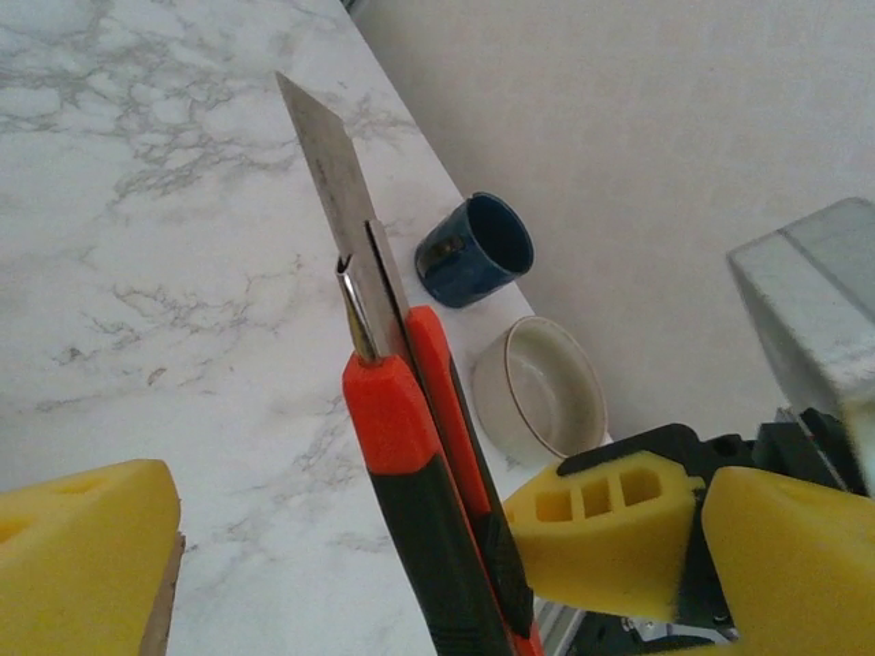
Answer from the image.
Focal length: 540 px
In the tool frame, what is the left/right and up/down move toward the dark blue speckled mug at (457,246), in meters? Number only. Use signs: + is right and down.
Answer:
0.012, 0.104
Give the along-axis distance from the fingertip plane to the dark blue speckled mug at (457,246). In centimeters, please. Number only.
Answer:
38.9
